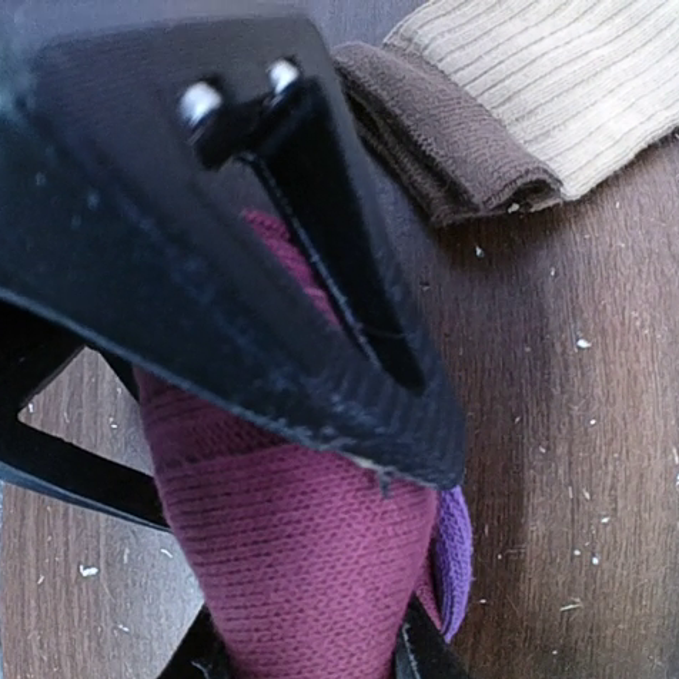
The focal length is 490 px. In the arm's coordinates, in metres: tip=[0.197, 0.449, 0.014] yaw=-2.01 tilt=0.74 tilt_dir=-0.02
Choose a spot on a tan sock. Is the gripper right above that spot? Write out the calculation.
Tan sock: pixel (571, 72)
Going straight down, the gripper lands at: (314, 599)
Offset right in the picture ≈ 0.073 m
Offset up in the picture ≈ 0.118 m
Picture right, in the arm's axes = (cos(yaw), sin(yaw)) = (cos(-2.01), sin(-2.01)) = (-0.425, -0.905)
Picture up, in the arm's axes = (-sin(yaw), cos(yaw)) = (0.905, -0.425)
Move = offset right × picture right + offset up × picture up = 0.073 × (-0.425, -0.905) + 0.118 × (0.905, -0.425) = (0.076, -0.116) m
Target = tip + move = (0.197, 0.449) + (0.076, -0.116) = (0.273, 0.333) m
Length of the move = √(0.076² + (-0.116)²) = 0.139 m
Lined up (within 0.02 m)? 0.139 ≥ 0.02, so no
